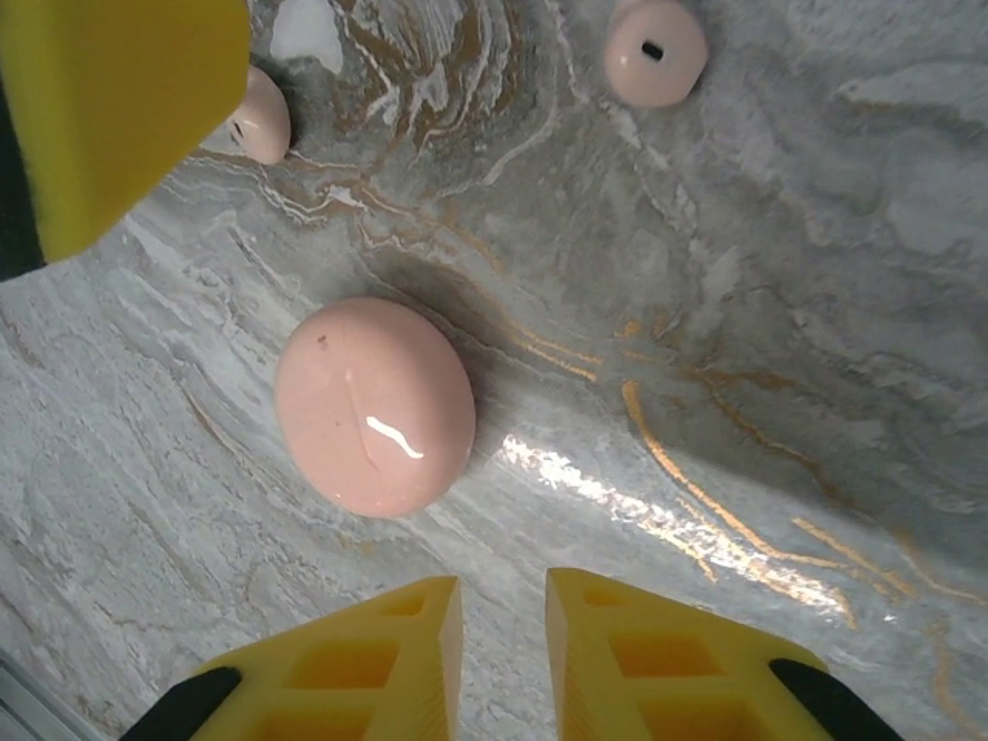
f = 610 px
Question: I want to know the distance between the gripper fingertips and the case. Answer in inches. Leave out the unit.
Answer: 1.9

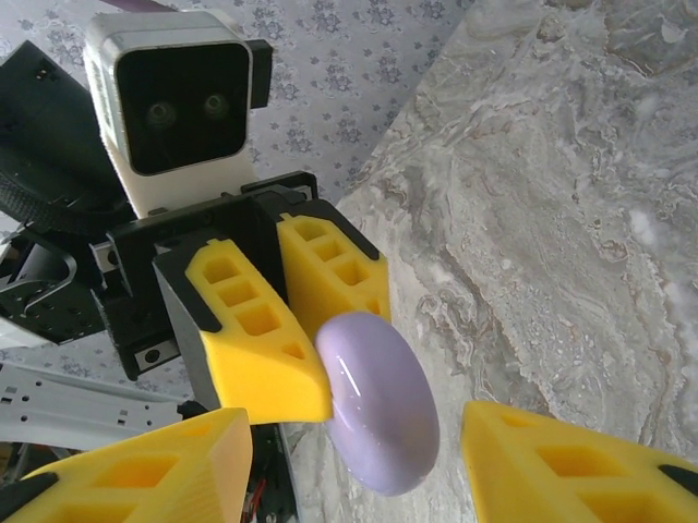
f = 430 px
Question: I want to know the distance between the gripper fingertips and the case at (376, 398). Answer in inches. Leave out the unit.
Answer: 0.3

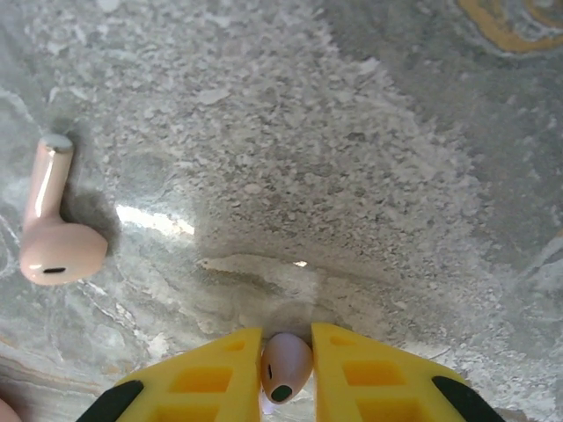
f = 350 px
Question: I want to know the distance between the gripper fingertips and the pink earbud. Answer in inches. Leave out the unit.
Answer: 0.4

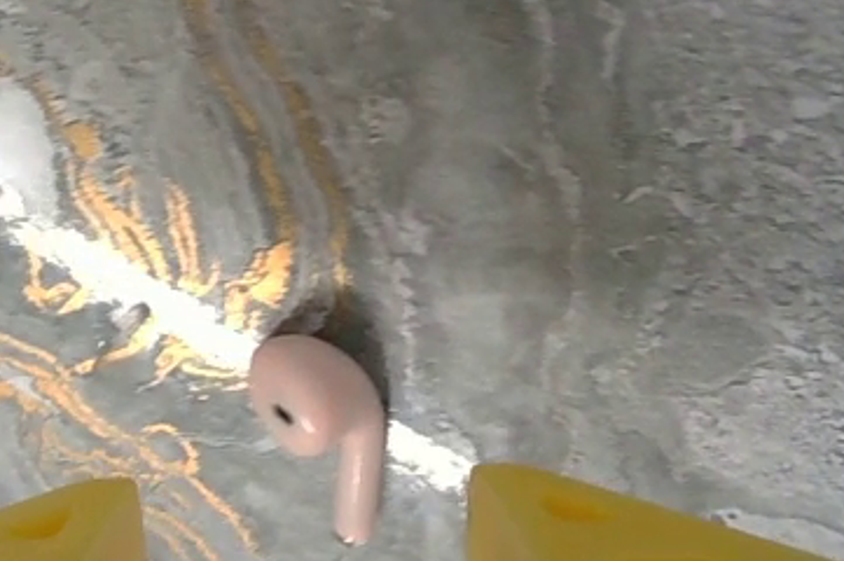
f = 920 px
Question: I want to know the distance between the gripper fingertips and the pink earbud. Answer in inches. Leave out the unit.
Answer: 0.9

